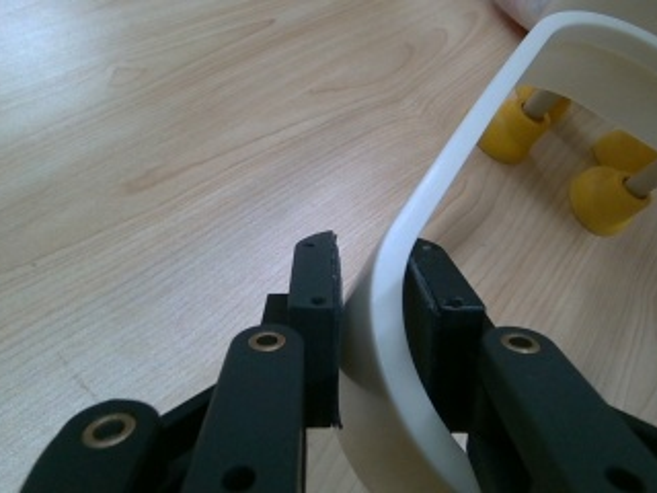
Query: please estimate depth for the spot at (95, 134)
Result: The spot at (95, 134) sits about 19.5 centimetres away.
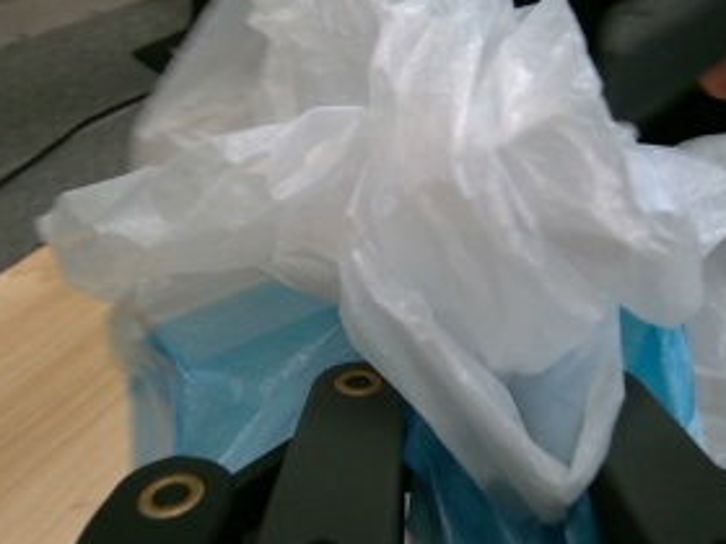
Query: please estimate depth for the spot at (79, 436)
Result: The spot at (79, 436) sits about 37.9 centimetres away.
